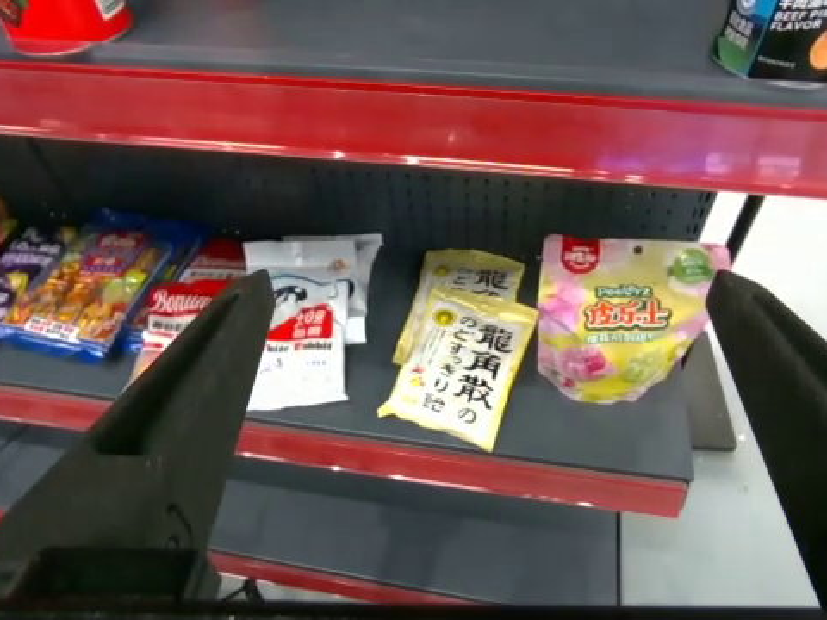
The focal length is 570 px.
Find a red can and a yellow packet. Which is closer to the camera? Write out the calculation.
Red can: at (54, 26), depth ≈ 28.9 cm
Yellow packet: at (455, 378), depth ≈ 63.0 cm
Compare the depths: 28.9 < 63.0
Closer: red can
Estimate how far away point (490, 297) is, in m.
0.705
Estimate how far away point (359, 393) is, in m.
0.643
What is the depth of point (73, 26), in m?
0.292
